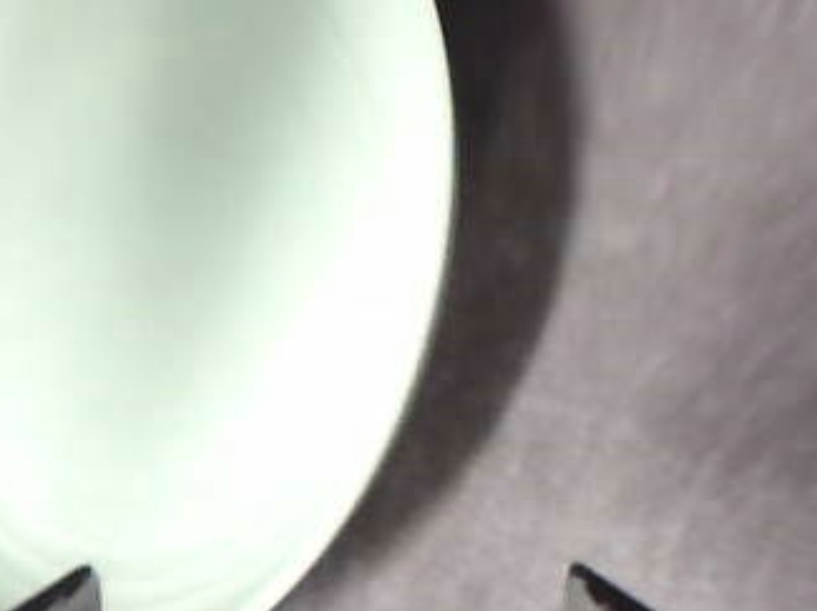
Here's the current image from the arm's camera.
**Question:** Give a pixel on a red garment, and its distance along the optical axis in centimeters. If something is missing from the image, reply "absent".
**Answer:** absent

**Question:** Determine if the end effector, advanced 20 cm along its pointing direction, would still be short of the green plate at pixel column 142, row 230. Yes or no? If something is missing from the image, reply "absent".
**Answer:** No

